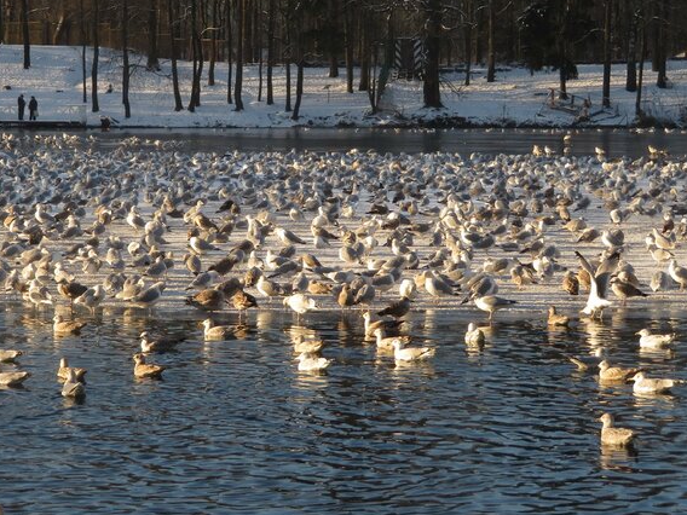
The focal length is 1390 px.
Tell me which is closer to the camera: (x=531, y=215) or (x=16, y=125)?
(x=531, y=215)

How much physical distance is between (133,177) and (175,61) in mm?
34728

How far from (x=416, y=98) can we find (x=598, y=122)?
29.3 ft

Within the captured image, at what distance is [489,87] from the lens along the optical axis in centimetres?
6791

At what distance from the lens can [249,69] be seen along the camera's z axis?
7480cm

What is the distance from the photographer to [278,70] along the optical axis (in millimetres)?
75958

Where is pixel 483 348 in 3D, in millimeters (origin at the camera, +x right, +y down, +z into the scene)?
(1423, 928, 14432)

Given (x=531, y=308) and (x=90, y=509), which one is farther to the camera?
(x=531, y=308)

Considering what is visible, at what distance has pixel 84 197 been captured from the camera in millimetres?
25414

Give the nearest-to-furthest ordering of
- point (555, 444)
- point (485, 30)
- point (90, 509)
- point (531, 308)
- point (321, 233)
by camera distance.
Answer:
1. point (90, 509)
2. point (555, 444)
3. point (531, 308)
4. point (321, 233)
5. point (485, 30)

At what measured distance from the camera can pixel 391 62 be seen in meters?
60.4

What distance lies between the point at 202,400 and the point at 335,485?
245 centimetres

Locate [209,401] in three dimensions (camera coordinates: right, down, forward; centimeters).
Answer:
(-114, 123, 1186)

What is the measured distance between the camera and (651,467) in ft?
33.8

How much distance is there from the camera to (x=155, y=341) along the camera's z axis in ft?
45.8

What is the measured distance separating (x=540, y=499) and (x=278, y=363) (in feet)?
14.8

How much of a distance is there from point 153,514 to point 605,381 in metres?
5.17

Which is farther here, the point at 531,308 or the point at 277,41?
the point at 277,41

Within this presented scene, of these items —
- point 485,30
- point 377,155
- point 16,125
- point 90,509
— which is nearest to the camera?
point 90,509

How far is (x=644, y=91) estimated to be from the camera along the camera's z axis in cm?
6530

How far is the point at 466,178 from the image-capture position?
28514 mm

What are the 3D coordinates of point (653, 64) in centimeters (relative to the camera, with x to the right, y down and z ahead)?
(1625, -1015, 7365)

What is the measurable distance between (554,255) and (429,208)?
5892 mm
